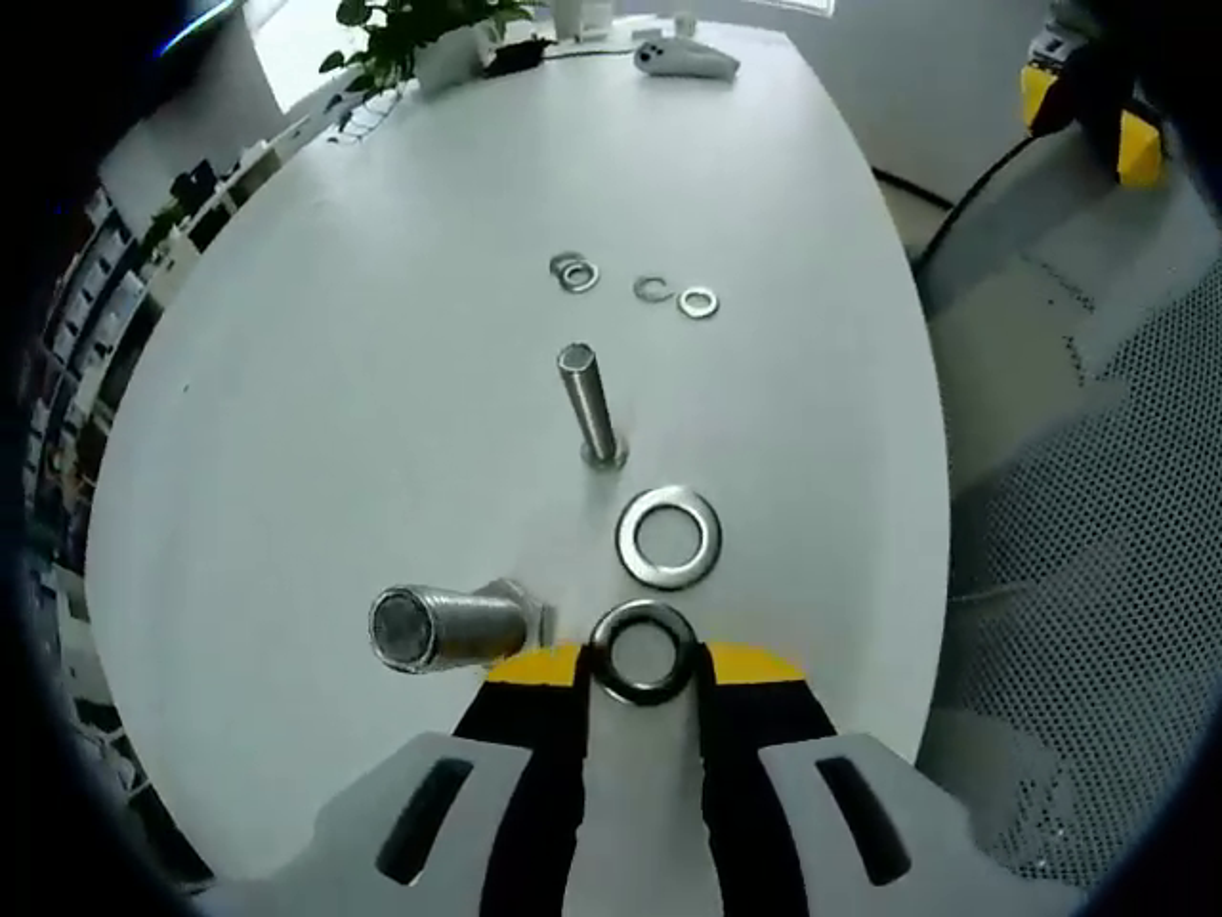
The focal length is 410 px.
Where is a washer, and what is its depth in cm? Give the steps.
Location: (680, 497)
Endpoints: (617, 537), (720, 537)
Apparent size = 720 - 617 = 103 px
True size: about 3.7 cm
Depth = focal length * true size / apparent size = 410 * 3.7 / 103 = 14.7 cm
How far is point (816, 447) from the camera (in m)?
0.151
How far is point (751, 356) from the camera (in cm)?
16.7
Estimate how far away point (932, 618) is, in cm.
12.2
